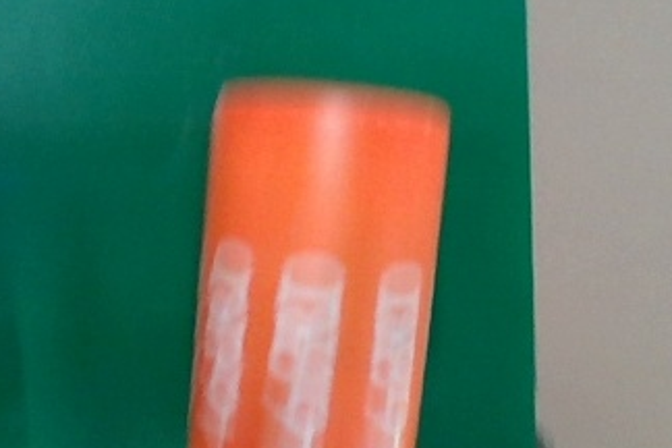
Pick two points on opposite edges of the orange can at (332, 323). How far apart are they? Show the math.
Actual size ≈ 4.5 cm
Edge pixels: (200, 311), (425, 332)
Size in the image = sqrt((425 - 200)^2 + (332 - 311)^2) = 226 px
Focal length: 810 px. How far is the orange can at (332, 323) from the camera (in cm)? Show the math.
Depth = focal length * actual size / size in the image = 810 * 4.5 / 226 = 16.1 cm
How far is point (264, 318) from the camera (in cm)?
15.2
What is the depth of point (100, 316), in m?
0.174
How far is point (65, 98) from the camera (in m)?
0.166
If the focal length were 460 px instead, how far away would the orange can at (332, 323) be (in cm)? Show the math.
Depth = focal length * actual size / size in the image = 460 * 4.5 / 226 = 9.2 cm
